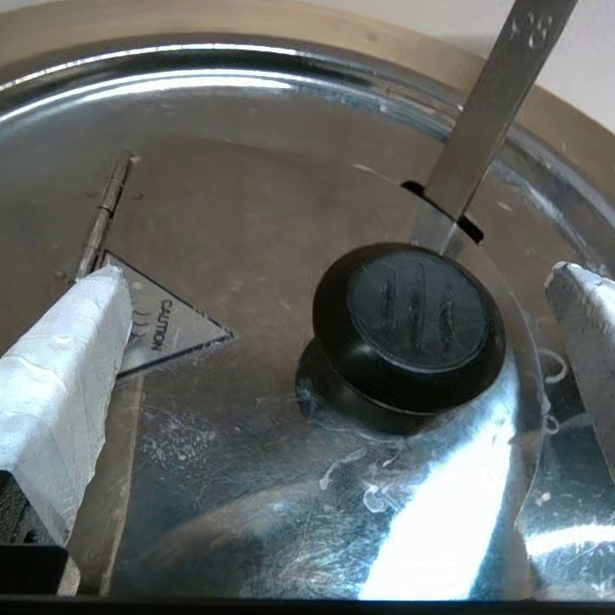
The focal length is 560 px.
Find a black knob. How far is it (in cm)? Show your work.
Location: (411, 320)
Opposite edges: (340, 259), (477, 396)
Size in the image = √((477 - 340)² + (396 - 259)²) = 194 px
Physical size ≈ 4.4 cm
Depth = focal length × physical size / size in the image = 560 × 4.4 / 194 = 12.7 cm
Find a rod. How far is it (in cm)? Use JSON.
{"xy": [489, 112], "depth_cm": 15.7}
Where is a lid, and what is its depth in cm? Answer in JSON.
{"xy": [225, 206], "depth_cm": 16.9}
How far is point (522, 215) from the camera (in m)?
0.182
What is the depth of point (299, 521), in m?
0.123
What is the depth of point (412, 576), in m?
0.119
